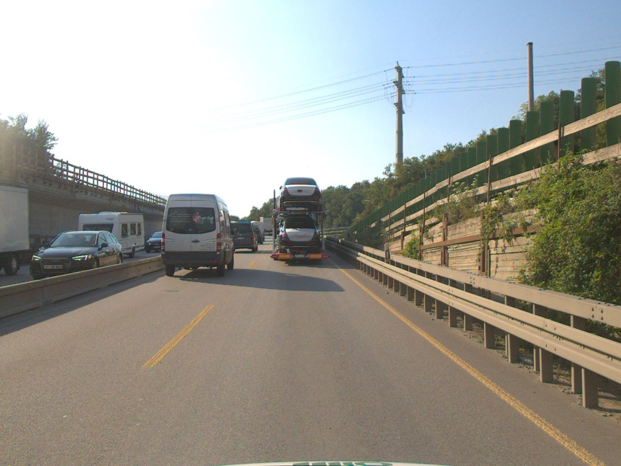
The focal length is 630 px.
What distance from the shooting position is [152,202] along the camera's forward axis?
242 ft

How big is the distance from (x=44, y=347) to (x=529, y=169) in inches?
323

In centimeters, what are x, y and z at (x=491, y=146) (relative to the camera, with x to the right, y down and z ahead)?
(374, -170, 1295)

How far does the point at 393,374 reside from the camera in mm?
7006

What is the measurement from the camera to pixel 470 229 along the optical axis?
12.7 metres

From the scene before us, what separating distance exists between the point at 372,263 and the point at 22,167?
2339 centimetres

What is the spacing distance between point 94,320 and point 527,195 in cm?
737

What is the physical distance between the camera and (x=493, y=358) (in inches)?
312

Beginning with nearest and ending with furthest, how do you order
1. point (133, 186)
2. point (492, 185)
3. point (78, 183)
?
point (492, 185) → point (78, 183) → point (133, 186)

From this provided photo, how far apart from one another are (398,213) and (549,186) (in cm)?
1498

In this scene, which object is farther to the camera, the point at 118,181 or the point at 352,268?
the point at 118,181

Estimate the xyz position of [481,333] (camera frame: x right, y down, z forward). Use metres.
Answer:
(2.60, 1.46, 9.54)

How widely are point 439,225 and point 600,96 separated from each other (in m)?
6.91

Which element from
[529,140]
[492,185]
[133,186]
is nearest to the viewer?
[529,140]

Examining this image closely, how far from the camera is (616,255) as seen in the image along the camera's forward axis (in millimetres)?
7161

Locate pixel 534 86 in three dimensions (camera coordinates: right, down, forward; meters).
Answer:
(11.01, -6.88, 30.85)

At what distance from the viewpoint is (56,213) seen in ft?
144

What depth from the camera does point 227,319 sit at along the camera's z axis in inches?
441

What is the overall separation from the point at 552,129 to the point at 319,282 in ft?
33.3

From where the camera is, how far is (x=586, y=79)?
895 centimetres

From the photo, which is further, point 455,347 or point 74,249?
point 74,249

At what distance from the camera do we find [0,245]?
20.2m

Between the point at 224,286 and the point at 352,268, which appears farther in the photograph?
the point at 352,268
